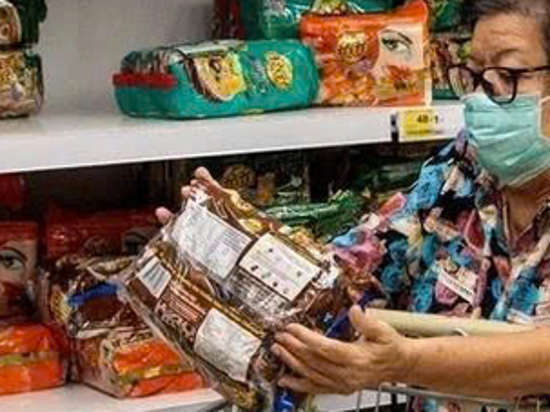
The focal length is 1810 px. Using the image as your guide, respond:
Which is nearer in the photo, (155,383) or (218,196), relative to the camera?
(218,196)

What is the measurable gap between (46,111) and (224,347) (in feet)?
4.04

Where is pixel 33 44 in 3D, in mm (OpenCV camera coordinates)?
(-381, -256, 2914)

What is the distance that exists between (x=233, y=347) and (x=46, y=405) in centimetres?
89

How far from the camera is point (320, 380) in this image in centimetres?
186

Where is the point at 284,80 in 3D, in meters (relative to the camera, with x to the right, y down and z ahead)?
(0.01, -0.20, 2.83)

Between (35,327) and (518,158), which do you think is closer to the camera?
(518,158)

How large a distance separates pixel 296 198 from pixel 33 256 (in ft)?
1.40

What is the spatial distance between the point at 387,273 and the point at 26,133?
0.65 metres

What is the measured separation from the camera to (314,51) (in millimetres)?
2884

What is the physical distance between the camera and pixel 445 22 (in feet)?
10.4

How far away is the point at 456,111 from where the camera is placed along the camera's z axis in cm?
290

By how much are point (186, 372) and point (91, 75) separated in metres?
0.65

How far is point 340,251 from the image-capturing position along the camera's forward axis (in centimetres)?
225

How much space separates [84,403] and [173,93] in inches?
18.8

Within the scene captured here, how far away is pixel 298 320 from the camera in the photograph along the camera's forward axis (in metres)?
1.88

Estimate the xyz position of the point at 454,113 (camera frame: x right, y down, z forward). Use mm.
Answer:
(288, -149, 2897)

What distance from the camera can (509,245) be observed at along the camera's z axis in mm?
2202

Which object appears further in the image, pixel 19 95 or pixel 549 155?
pixel 19 95

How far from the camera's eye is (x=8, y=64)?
9.24ft

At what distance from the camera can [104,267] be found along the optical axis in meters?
2.75
